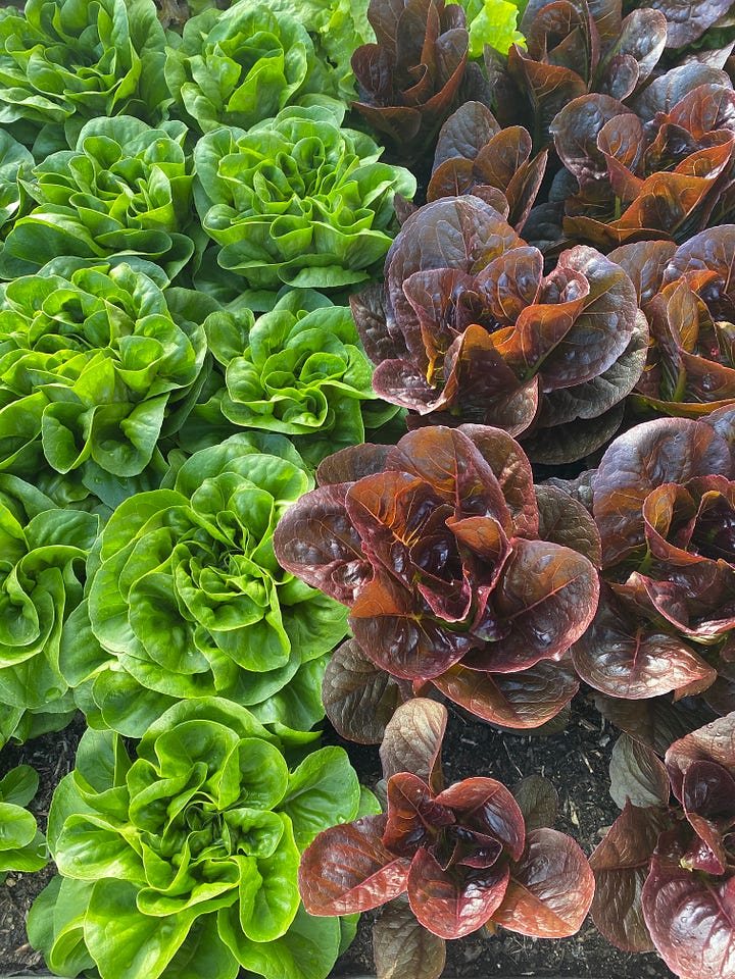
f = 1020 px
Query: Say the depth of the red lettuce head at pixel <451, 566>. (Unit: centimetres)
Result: Close to 72.0 centimetres.
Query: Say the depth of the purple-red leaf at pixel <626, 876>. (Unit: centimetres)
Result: Close to 69.7 centimetres.
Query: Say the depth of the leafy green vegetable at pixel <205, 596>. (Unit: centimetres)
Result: Close to 77.2 centimetres.
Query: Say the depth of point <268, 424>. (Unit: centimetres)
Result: Close to 85.6 centimetres.
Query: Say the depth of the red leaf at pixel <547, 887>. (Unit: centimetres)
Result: Close to 66.1 centimetres.
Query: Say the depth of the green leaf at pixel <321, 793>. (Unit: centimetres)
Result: Close to 78.1 centimetres.
